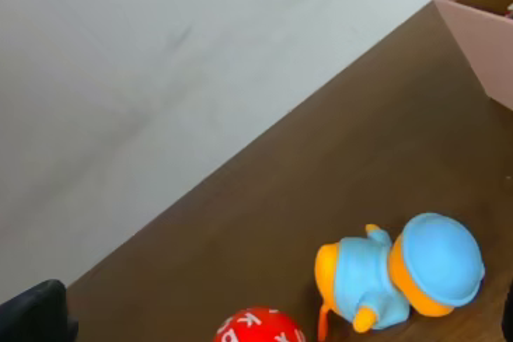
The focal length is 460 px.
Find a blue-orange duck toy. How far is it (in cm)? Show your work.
Location: (380, 278)
Edges: (319, 288), (479, 254)
Apparent size = √((479 - 319)² + (288 - 254)²) = 164 px
Actual size ≈ 10.1 cm
Depth = focal length × actual size / apparent size = 460 × 10.1 / 164 = 28.3 cm
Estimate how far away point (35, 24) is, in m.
0.544
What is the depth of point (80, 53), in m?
0.566
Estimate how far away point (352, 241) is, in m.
0.300
